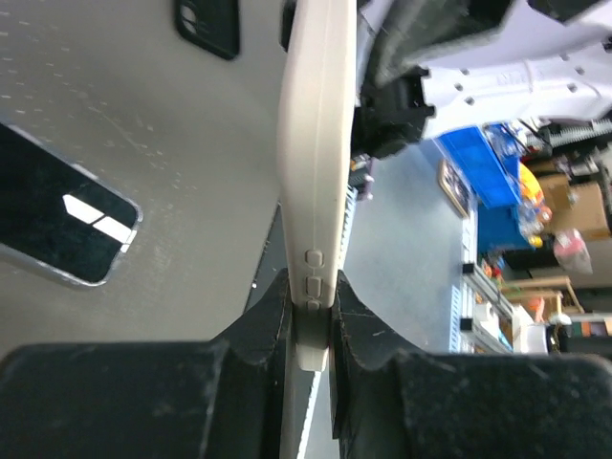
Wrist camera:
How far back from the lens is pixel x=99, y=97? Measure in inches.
About 11.9 inches
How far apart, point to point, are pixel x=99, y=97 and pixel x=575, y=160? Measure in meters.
About 5.683 meters
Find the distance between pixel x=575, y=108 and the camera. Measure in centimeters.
About 39.5 centimeters
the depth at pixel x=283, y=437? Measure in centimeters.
About 8.0 centimeters
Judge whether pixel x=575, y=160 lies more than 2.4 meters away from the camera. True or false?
True
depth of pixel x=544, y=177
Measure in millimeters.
About 3905 millimeters
